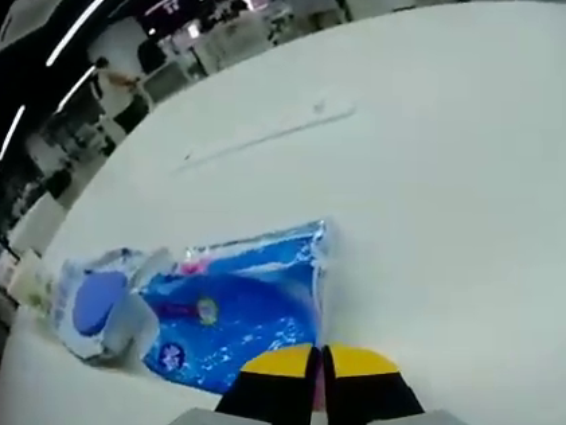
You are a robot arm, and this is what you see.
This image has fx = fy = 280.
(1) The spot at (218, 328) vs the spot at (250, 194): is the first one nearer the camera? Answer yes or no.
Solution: yes
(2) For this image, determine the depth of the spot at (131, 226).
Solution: around 34.2 cm
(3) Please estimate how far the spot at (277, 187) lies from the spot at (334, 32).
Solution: around 62.2 cm
